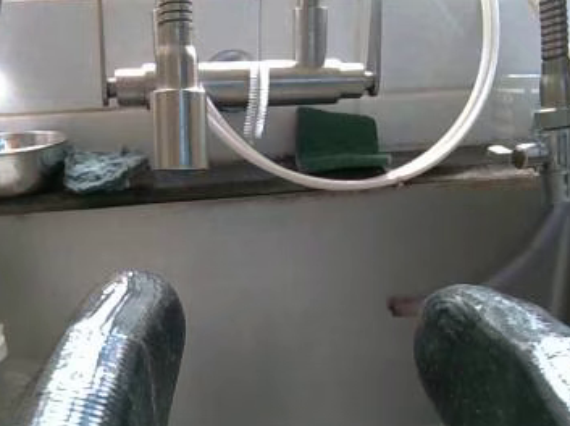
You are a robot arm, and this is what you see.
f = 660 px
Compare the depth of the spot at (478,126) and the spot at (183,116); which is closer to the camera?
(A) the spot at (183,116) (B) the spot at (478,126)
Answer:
A
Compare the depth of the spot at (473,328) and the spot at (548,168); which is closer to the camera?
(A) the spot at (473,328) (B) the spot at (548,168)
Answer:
A
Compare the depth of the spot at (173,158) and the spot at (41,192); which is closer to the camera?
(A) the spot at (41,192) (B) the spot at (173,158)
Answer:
B
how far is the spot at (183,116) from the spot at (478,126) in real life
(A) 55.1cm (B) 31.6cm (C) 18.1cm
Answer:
B
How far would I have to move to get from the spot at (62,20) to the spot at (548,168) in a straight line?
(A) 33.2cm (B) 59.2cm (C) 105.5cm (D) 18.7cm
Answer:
A
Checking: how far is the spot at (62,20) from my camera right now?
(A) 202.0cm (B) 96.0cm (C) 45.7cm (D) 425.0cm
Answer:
C
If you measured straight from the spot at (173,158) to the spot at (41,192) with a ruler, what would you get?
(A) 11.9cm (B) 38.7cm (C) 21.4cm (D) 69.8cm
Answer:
C
